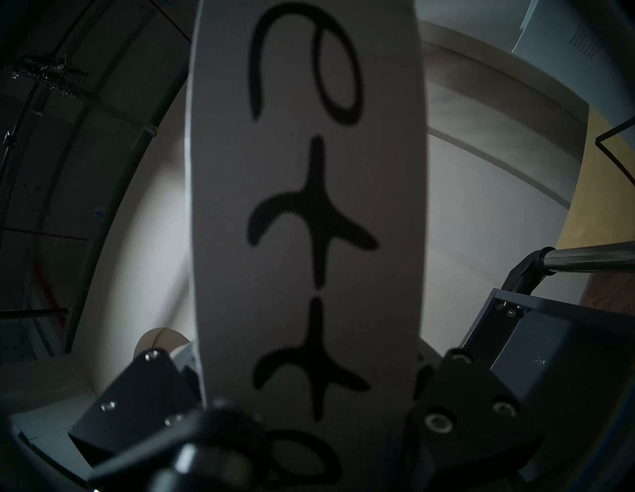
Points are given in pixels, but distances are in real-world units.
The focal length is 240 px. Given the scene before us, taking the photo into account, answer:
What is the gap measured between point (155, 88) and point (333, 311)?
434.6 centimetres

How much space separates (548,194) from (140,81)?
14.878 feet

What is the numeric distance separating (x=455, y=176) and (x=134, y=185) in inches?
88.03

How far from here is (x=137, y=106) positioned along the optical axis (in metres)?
2.941

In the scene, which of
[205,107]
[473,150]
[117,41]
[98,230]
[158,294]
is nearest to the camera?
[205,107]

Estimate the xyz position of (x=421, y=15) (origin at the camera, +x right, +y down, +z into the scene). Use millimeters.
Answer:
(714, -1479, 1247)

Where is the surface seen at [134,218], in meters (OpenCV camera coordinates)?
(-1.370, -0.198, 1.739)

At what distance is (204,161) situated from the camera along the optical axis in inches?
2.01

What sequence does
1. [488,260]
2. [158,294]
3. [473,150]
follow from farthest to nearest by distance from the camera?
[158,294]
[473,150]
[488,260]

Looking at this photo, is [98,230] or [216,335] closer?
[216,335]

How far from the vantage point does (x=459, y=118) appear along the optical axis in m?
1.336

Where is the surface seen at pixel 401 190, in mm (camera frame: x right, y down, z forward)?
(21, -12, 54)

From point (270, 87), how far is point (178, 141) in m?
2.031

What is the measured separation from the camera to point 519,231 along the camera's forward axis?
105.3 centimetres

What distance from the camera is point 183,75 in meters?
1.760

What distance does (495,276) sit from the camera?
3.651ft

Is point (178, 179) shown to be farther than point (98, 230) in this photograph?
No

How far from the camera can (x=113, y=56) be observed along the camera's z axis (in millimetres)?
2299

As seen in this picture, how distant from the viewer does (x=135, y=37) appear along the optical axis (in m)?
2.388

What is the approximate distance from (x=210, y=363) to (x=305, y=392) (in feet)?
0.077

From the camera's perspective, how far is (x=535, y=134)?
1.192m

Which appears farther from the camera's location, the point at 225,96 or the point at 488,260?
the point at 488,260

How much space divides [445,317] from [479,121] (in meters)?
1.184
